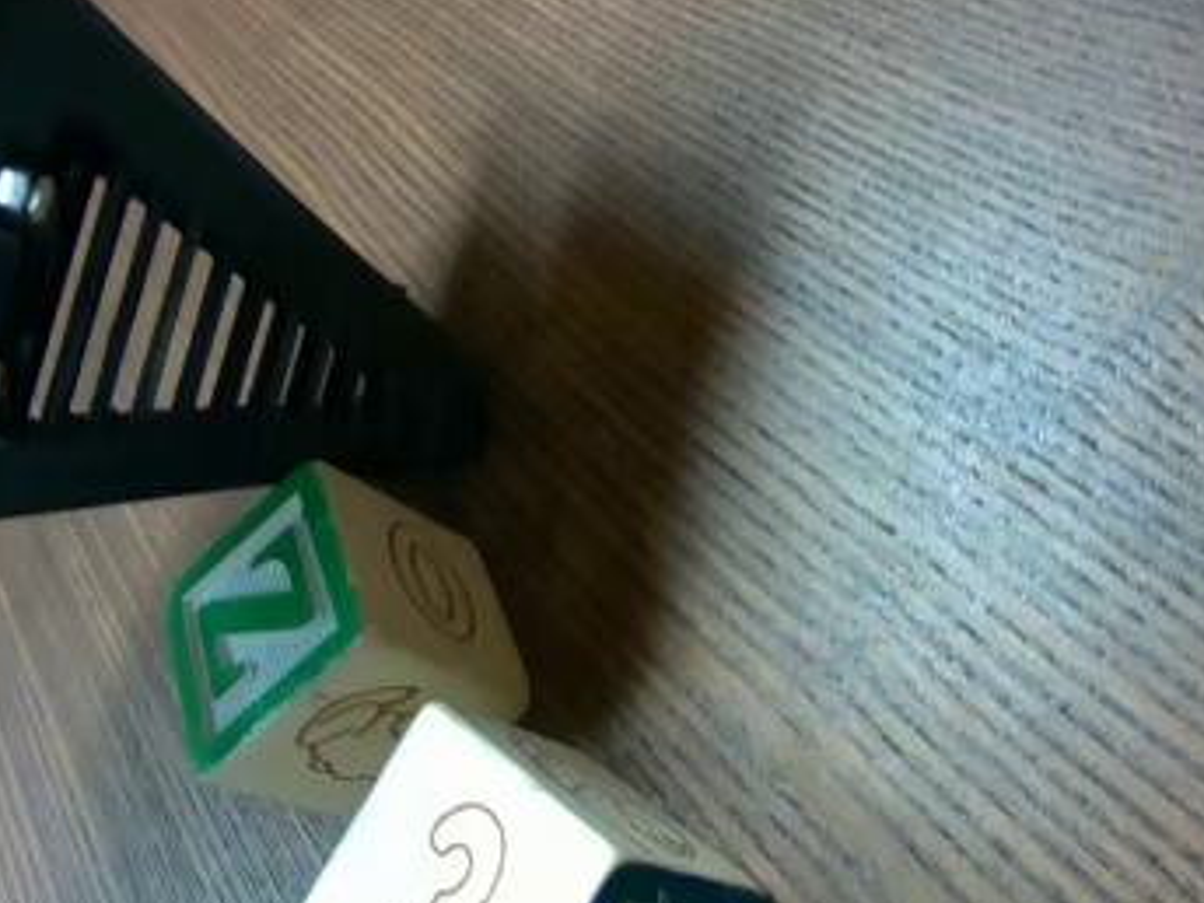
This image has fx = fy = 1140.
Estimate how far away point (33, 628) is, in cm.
21.9
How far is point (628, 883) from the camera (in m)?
0.097
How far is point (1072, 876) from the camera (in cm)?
10.3
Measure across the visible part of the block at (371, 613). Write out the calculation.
Real size ≈ 4.2 cm
Edge pixels: (184, 719), (477, 554)
Apparent size = √((477 - 184)² + (719 - 554)²) = 336 px
